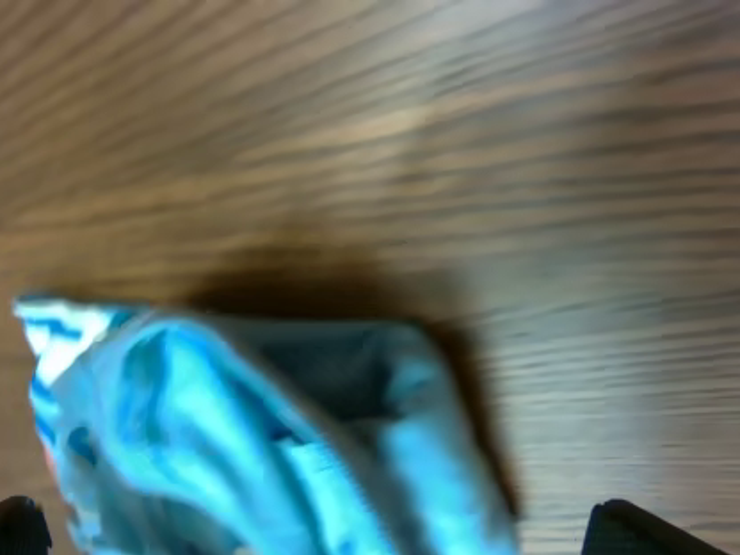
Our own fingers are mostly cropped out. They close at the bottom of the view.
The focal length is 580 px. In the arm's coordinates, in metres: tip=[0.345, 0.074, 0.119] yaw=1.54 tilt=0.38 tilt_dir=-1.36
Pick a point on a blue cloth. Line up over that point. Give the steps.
Blue cloth: at (278, 488)
Spot straight below the gripper: (453, 249)
Offset right in the image ≈ -0.034 m
Offset up in the image ≈ -0.058 m
Image right, in the arm's axes = (cos(yaw), sin(yaw)) = (cos(1.54), sin(1.54)) = (0.031, 1.000)
Image up, in the arm's axes = (-sin(yaw), cos(yaw)) = (-1.000, 0.031)
Move = offset right × image right + offset up × image up = -0.034 × (0.031, 1.000) + (-0.058) × (-1.000, 0.031) = (0.057, -0.036) m
Target = tip + move = (0.345, 0.074) + (0.057, -0.036) = (0.402, 0.038) m
Distance to move = √(0.057² + (-0.036)²) = 0.067 m
Lined up before moving (within 0.02 m)? 0.067 ≥ 0.02, so no
